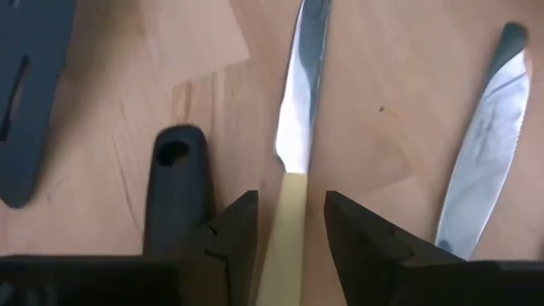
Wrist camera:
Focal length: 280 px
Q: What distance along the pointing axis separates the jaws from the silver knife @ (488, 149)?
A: 0.012 m
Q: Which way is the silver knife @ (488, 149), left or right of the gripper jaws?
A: right
